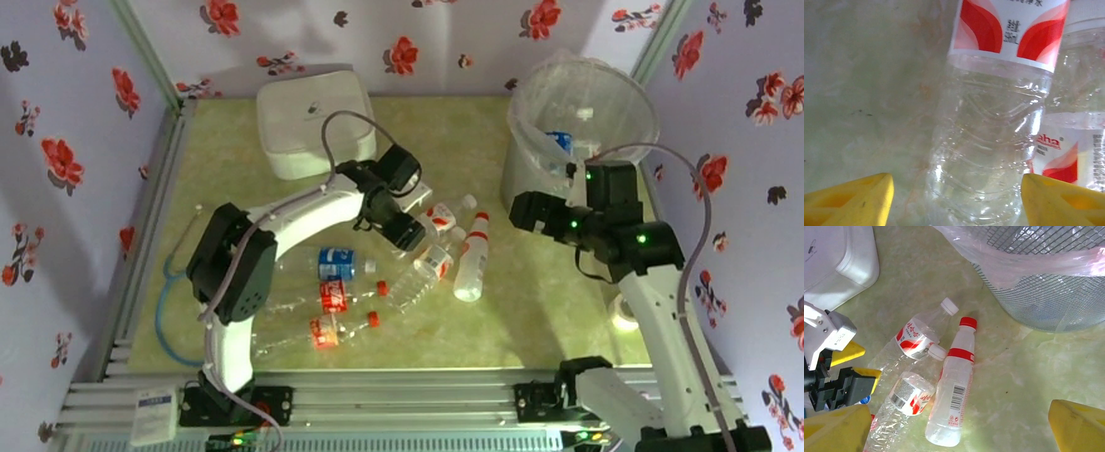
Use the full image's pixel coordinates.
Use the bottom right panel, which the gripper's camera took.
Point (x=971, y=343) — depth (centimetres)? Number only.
30.9
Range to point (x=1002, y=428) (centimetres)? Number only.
28.8
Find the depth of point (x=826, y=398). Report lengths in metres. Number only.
0.246
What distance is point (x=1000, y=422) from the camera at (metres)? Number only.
0.291
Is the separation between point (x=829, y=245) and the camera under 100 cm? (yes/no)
Yes
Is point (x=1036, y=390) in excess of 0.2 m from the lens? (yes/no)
Yes
